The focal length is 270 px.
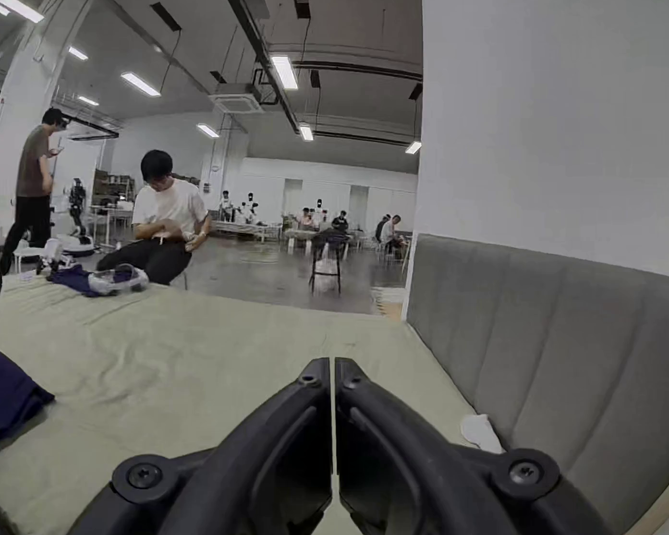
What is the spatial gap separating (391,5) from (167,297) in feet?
19.76

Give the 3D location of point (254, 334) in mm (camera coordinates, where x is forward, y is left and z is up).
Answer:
(848, 256, -220)

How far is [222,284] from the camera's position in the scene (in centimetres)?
321.0

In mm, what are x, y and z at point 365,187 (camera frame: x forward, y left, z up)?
(7622, -907, 2298)

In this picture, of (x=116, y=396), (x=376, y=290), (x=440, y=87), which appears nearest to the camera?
(x=116, y=396)

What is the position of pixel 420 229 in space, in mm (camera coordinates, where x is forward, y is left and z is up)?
(1436, -473, 204)

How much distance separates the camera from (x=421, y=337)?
94.9 centimetres

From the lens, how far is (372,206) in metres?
7.60

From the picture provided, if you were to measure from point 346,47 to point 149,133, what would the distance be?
7.00 meters

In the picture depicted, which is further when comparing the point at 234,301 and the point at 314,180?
the point at 314,180

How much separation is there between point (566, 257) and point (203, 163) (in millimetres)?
8990

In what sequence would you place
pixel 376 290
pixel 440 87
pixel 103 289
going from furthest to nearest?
pixel 376 290 → pixel 440 87 → pixel 103 289

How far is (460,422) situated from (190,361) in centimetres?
65.0

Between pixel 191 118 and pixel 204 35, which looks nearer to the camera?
pixel 204 35

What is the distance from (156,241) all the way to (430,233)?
5.196 ft

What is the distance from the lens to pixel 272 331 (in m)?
0.90

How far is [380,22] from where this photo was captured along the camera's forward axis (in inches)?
159.58

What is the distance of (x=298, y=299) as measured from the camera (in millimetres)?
3030

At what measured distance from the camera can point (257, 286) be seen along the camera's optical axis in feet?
10.96

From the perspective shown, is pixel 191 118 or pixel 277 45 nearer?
pixel 277 45

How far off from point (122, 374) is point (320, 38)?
22.287 ft

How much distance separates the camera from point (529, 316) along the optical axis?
0.41 meters

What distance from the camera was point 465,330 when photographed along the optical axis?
2.091 feet
